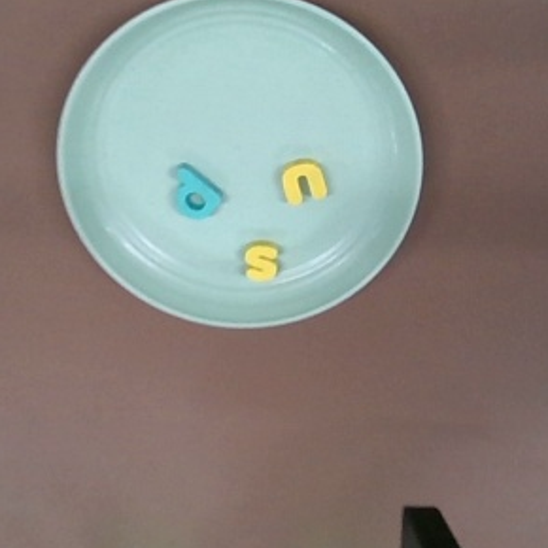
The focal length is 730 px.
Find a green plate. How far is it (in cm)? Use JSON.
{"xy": [235, 87], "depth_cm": 39.7}
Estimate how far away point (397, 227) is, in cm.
41.1
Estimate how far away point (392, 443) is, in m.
0.523
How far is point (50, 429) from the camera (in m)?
0.536
